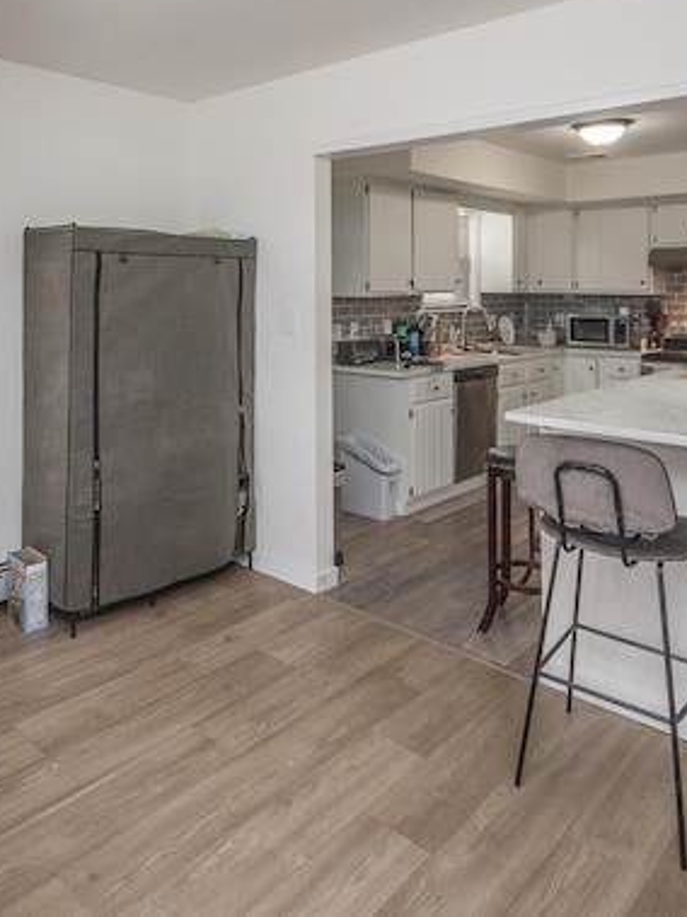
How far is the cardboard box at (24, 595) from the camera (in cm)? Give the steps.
Edge pixels: (25, 547), (29, 633)
True span ~ 38.2 cm
Apparent span = sqrt((29 - 25)**2 + (633 - 547)**2) = 86 px
Focal length ~ 770 px
Depth = focal length * true span / apparent span = 770 * 38.2 / 86 = 342.0 cm
